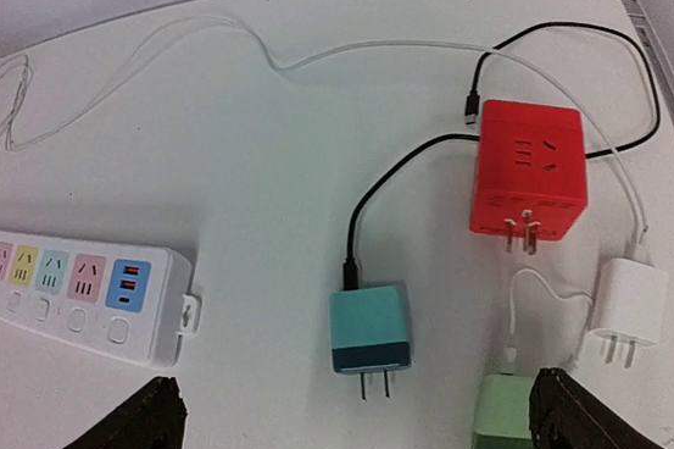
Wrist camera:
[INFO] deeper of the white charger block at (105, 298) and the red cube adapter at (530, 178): white charger block
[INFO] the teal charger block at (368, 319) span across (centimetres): 4
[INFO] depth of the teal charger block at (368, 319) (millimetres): 214
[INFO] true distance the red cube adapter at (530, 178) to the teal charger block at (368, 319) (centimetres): 11
